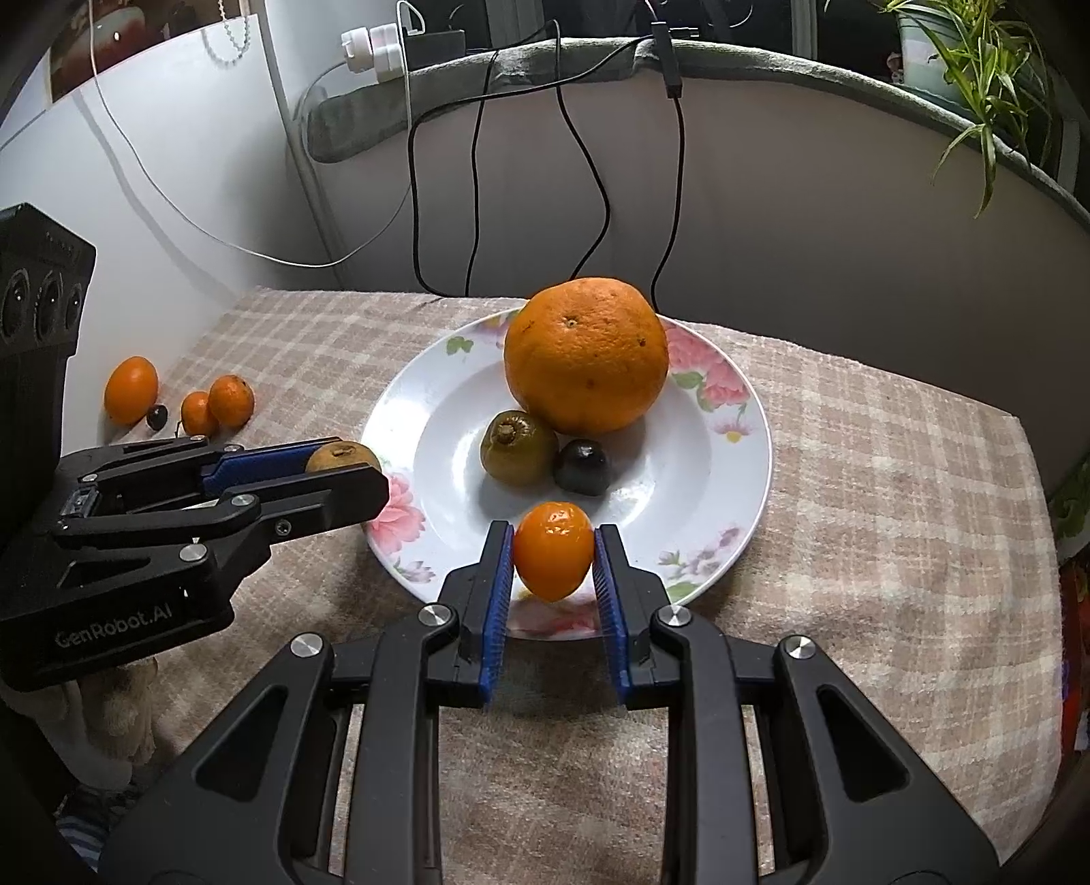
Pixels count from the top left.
For my depth test, please say which of the white floral plate and the small kumquat is the farther object.

The white floral plate

Hey, how wide's the dark round fruit @ column 580, row 465?

About 0.9 in

Jaw opening for the green-brown fruit @ column 518, row 448?

About 1.2 in

Which of the brown longan and the green-brown fruit @ column 518, row 448 is the camera farther from?

The green-brown fruit

